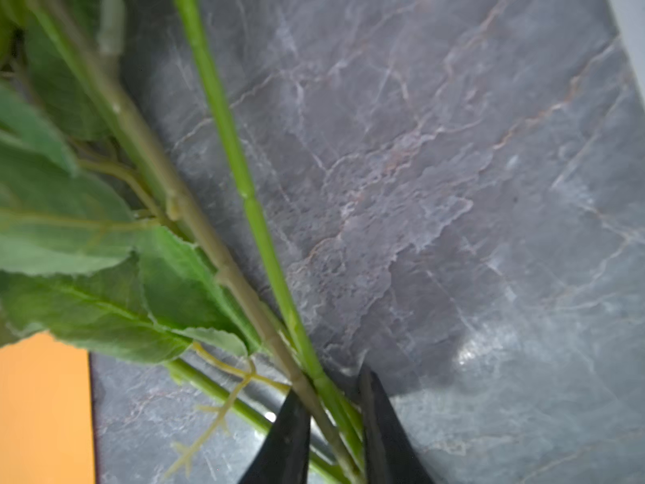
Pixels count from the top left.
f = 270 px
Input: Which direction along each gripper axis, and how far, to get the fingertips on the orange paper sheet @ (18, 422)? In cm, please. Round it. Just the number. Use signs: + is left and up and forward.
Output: 16, -5, 2
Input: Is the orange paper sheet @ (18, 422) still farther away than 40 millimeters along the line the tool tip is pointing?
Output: no
